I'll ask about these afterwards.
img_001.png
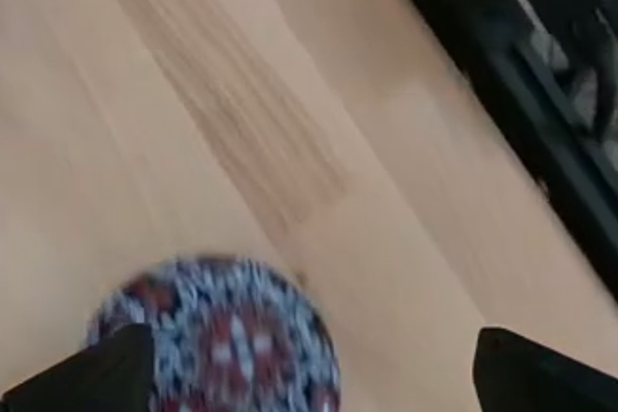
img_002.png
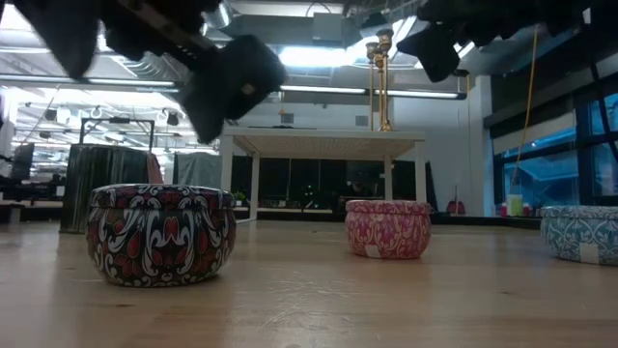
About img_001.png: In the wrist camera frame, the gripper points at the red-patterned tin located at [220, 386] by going down.
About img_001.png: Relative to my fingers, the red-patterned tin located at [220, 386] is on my left.
